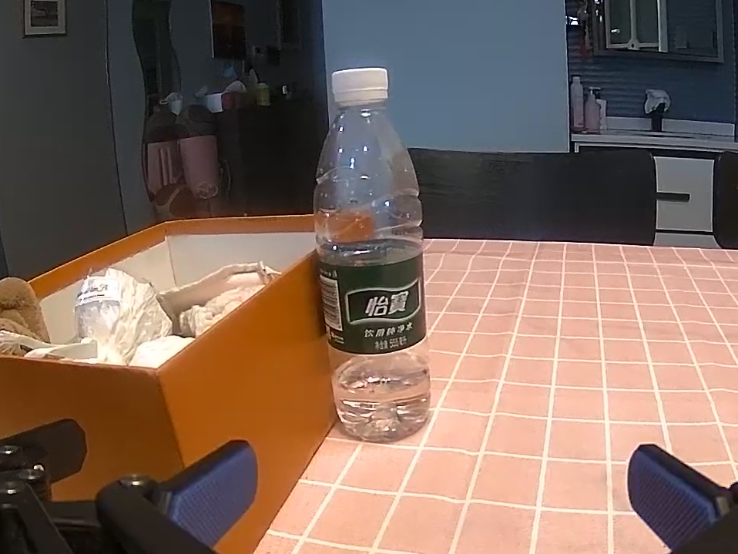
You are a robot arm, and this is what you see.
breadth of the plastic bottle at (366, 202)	2.3 in
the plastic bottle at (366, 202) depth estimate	12.3 in
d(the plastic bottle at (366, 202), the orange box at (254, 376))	4.4 in
